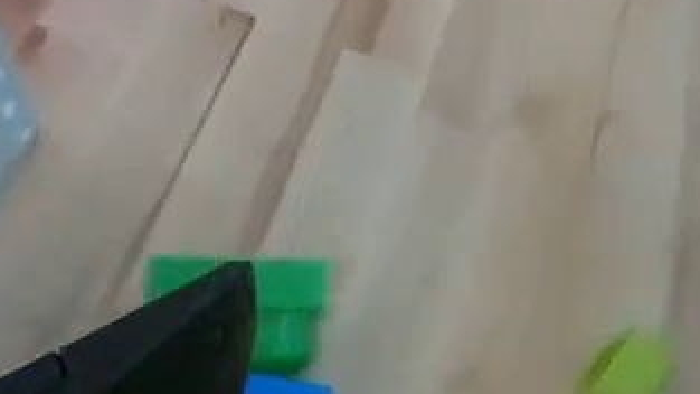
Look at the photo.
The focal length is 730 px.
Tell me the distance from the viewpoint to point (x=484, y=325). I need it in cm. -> 30.2 cm
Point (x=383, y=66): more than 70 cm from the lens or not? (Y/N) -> N
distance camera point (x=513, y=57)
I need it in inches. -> 14.4 in
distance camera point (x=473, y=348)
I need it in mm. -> 298 mm
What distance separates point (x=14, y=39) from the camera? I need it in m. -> 0.333 m
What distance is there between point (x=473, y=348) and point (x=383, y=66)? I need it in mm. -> 141 mm
